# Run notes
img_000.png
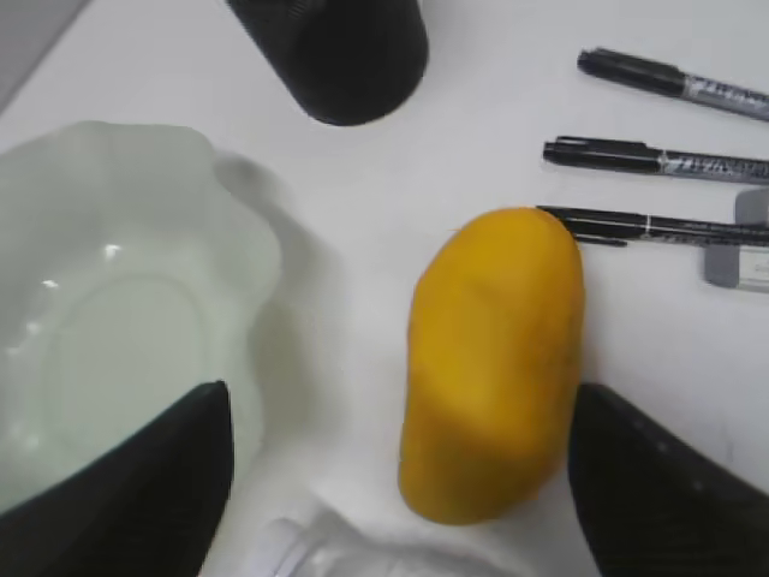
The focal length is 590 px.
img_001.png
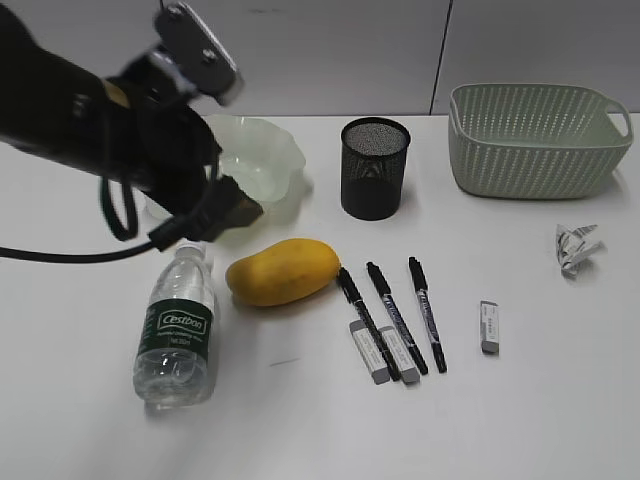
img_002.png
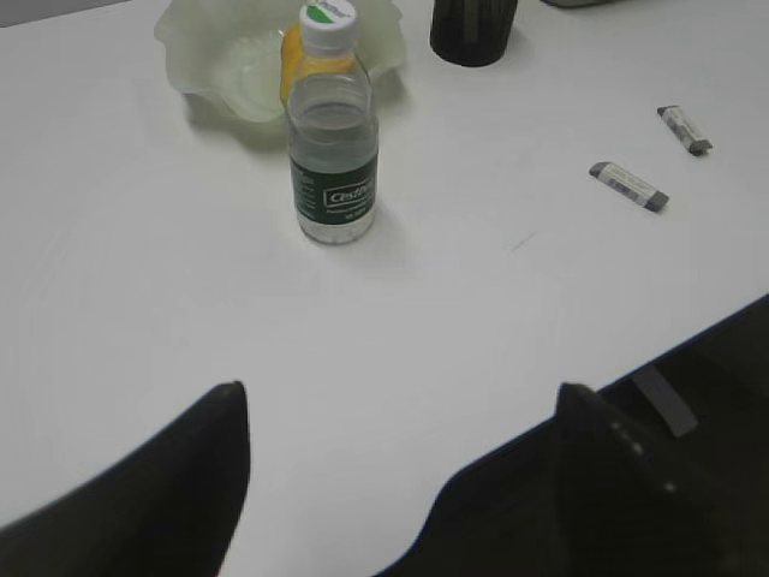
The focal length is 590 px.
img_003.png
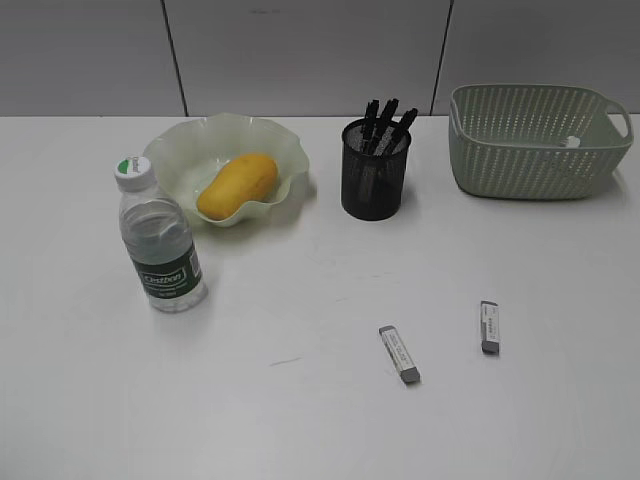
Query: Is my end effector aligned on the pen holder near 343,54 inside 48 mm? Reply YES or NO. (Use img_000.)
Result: NO
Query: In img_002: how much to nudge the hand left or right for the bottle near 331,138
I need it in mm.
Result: 36 left
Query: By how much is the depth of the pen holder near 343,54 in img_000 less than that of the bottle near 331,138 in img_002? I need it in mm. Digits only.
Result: 97
